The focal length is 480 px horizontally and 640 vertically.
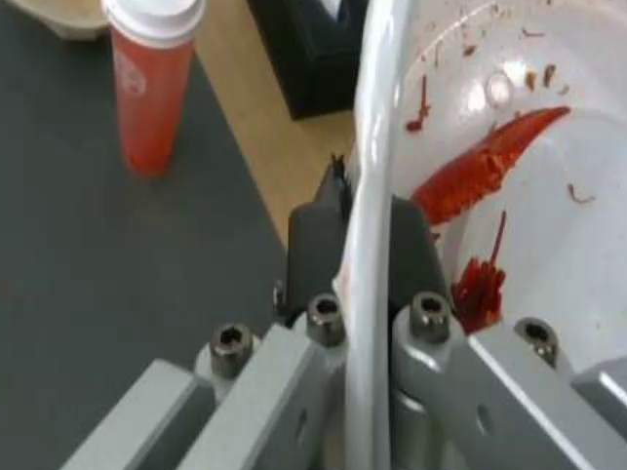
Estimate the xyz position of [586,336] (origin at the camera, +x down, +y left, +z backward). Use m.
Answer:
(0.028, -0.101, -0.178)

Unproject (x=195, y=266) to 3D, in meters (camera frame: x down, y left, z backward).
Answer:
(0.025, 0.129, -0.517)

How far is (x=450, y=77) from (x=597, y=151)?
60 millimetres

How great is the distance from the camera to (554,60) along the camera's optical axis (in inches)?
6.55

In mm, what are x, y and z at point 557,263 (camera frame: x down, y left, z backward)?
(8, -89, -175)

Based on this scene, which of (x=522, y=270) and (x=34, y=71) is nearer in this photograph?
(x=522, y=270)

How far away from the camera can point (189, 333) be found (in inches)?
19.21

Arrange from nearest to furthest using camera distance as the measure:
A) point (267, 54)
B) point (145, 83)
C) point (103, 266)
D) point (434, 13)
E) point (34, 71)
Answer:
point (434, 13) → point (145, 83) → point (103, 266) → point (34, 71) → point (267, 54)

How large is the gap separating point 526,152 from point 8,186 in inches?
19.72

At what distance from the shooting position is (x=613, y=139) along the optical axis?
0.17 metres

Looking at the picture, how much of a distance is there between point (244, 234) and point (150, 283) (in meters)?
0.11

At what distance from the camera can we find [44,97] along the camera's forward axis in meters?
0.53

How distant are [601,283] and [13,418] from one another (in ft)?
1.47

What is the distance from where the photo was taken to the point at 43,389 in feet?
1.40

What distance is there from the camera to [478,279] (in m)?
0.17

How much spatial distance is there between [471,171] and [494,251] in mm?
24

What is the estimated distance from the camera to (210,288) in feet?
1.69

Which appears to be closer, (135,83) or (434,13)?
(434,13)

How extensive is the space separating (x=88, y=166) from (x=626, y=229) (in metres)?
0.50

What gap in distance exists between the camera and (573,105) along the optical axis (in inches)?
6.68

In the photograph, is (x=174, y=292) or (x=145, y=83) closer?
(x=145, y=83)

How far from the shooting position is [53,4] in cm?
55.1

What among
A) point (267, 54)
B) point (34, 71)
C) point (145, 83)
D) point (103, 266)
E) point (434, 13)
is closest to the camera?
point (434, 13)
